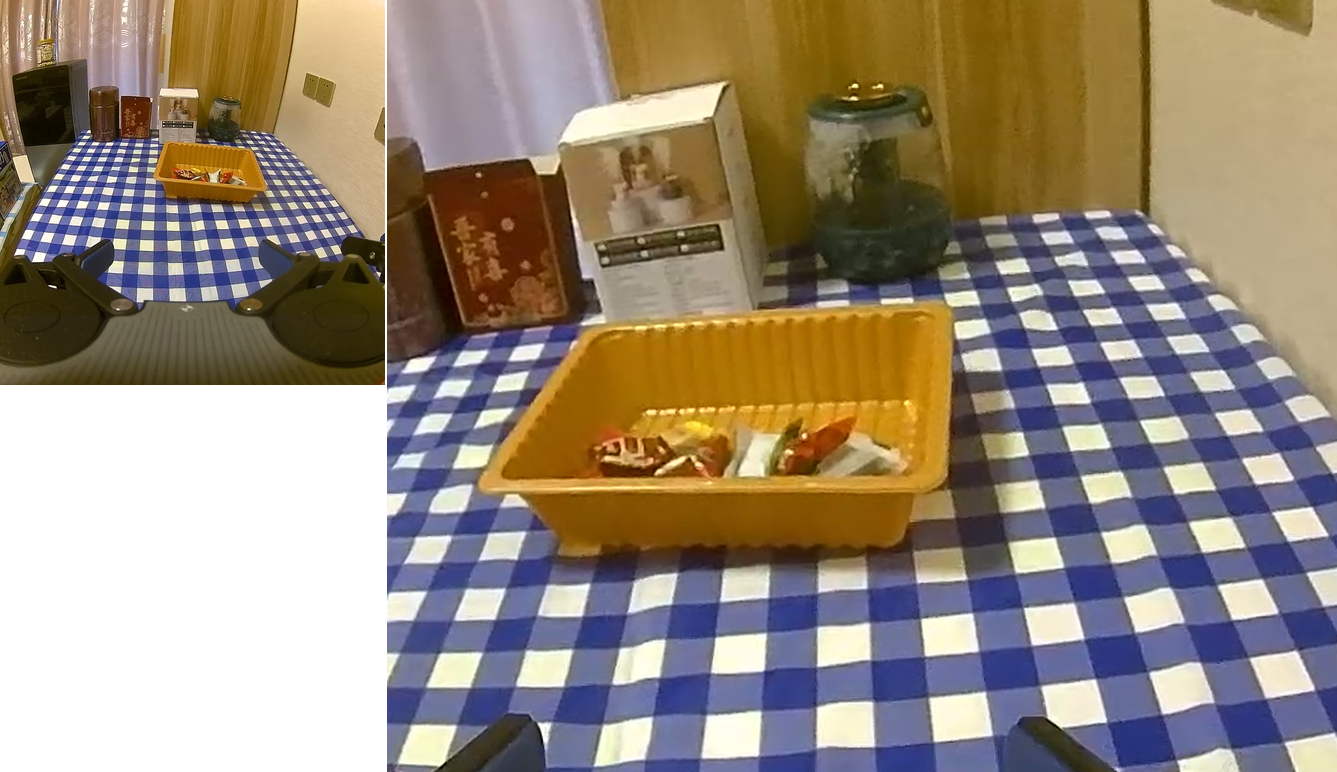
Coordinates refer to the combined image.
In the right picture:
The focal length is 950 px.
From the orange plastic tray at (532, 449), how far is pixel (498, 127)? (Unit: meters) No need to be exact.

Approx. 1.34 meters.

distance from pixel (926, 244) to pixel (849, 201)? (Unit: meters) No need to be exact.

Approx. 0.08 meters.

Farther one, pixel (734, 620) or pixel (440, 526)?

Pixel (440, 526).

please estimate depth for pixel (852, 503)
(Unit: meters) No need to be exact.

Approx. 0.52 meters.

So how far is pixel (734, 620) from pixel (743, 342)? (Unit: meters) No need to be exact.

Approx. 0.24 meters.

